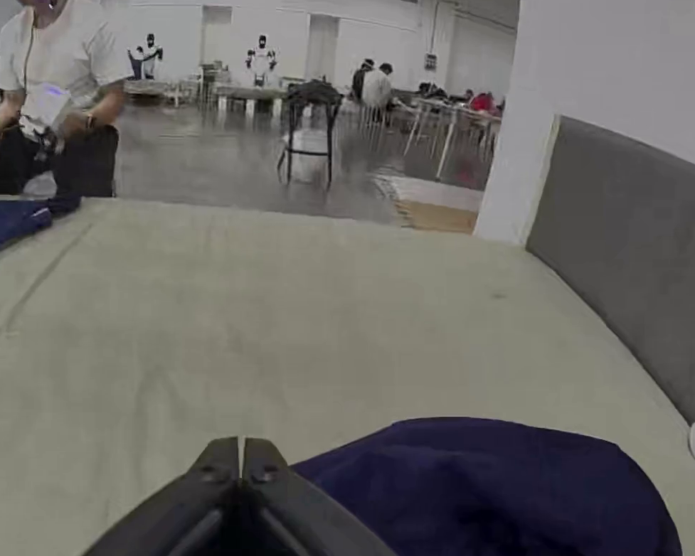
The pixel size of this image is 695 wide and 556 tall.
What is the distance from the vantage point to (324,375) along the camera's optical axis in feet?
1.596

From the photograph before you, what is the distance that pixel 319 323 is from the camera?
1.903 feet

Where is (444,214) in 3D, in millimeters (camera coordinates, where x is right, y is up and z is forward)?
(723, 459, 2949)

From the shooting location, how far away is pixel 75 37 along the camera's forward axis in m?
0.870

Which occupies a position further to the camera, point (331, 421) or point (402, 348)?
point (402, 348)

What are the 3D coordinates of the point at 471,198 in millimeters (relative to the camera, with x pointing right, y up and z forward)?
(1151, 713, 3610)

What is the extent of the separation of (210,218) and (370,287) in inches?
15.69

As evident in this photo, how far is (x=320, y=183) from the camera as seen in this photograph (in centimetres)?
310.1

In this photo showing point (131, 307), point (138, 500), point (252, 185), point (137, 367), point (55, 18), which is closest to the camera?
point (138, 500)

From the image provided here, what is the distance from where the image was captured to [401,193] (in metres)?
3.202

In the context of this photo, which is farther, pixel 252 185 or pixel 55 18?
pixel 252 185

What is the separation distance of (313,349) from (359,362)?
0.206 feet

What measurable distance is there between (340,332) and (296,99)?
257.5cm

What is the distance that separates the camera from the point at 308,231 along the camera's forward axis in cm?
89.0

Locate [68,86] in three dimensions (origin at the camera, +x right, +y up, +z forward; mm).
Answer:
(-807, 599, 926)

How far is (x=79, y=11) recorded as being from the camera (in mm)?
855

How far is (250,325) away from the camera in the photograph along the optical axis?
0.541 metres

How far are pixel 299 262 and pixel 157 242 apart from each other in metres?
0.273

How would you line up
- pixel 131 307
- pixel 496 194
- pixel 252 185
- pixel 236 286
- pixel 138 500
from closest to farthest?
1. pixel 138 500
2. pixel 131 307
3. pixel 236 286
4. pixel 496 194
5. pixel 252 185

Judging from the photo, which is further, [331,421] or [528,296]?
[528,296]

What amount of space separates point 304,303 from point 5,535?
19.53 inches

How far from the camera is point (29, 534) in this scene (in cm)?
21.0

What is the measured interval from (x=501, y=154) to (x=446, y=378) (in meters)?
1.180
